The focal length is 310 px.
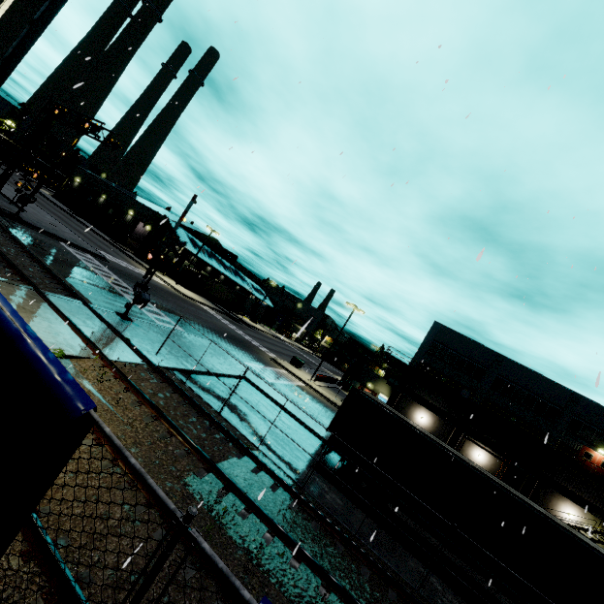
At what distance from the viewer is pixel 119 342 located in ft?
41.3

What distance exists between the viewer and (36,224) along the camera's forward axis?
25253 mm

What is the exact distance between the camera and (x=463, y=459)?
1262 cm

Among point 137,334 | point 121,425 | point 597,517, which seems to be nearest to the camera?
point 121,425

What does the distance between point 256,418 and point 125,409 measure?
7.77 meters

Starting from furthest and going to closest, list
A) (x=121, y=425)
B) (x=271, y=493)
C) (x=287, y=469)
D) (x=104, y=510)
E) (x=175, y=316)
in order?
(x=175, y=316)
(x=287, y=469)
(x=271, y=493)
(x=121, y=425)
(x=104, y=510)

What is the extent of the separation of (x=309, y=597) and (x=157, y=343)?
12279 mm

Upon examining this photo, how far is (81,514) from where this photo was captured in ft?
16.4

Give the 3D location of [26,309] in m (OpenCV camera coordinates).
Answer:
(-9.32, 0.27, 10.42)

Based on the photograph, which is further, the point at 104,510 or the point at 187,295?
the point at 187,295

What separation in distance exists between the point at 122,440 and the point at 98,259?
2731cm

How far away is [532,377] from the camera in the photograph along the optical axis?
120 feet

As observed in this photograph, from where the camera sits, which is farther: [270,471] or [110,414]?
[270,471]

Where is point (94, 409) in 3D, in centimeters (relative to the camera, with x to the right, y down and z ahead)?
(-164, 85, 245)

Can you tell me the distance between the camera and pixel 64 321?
11.3 meters

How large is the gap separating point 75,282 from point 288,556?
17.9 meters

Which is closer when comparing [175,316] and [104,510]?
[104,510]

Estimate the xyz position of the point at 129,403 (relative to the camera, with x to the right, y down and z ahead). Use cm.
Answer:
(-498, 294, 892)

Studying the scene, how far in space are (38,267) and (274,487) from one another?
1600 cm

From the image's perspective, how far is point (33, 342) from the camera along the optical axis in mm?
2777

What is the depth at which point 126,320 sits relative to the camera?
1585 cm

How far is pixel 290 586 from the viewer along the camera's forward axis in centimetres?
632

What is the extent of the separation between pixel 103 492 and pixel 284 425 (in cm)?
1214
